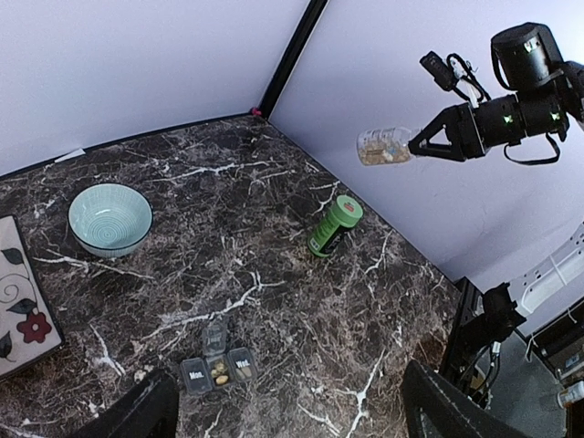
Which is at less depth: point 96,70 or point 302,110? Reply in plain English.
The closer one is point 96,70.

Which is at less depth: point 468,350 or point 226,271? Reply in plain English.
The closer one is point 226,271.

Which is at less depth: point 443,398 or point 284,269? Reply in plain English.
The closer one is point 443,398.

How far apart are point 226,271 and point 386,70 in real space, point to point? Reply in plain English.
It's about 578 mm.

